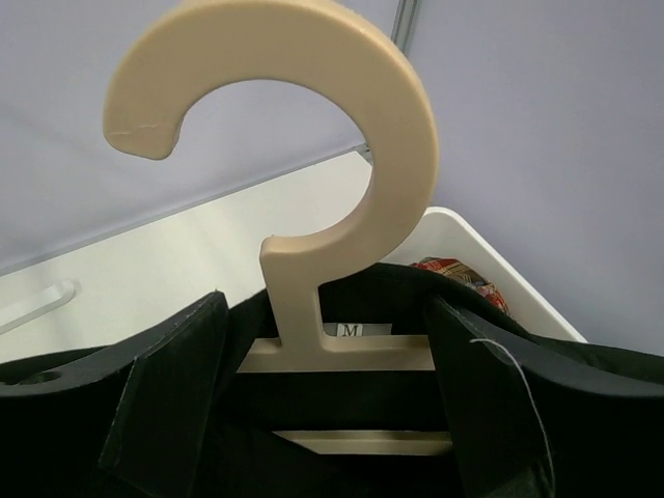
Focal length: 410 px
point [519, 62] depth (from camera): 64.5 cm.
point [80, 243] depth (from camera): 73.1 cm.
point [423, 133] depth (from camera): 9.4 cm.
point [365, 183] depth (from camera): 91.3 cm.
